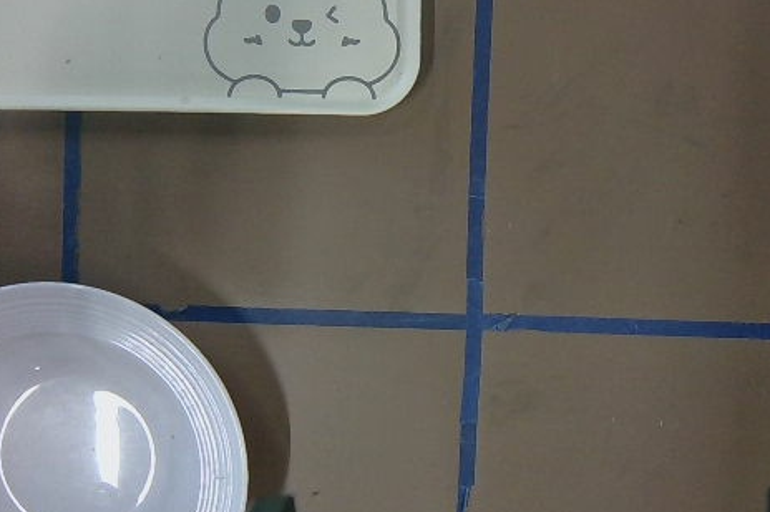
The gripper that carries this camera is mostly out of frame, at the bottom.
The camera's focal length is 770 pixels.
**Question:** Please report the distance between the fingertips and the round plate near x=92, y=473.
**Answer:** ~40.3 centimetres

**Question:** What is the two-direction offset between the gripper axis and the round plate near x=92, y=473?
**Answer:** left: 24.3 centimetres and down: 12.3 centimetres

